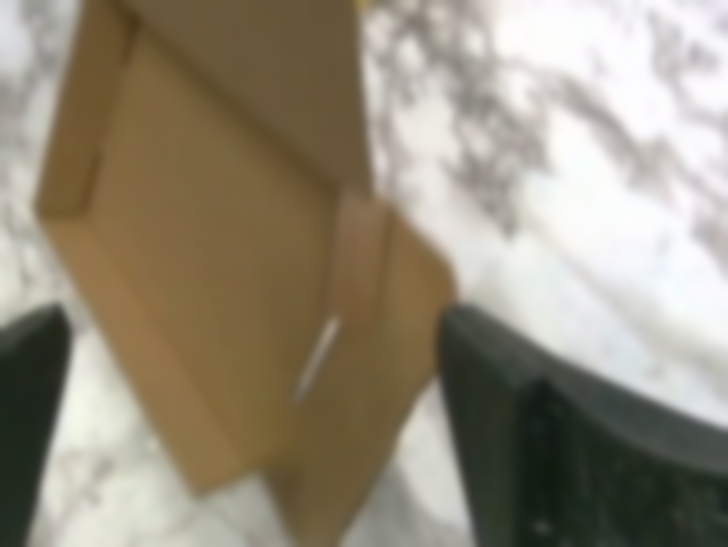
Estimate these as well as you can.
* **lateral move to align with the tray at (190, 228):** Left by 0.03 m
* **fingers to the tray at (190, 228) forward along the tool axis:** 0.12 m
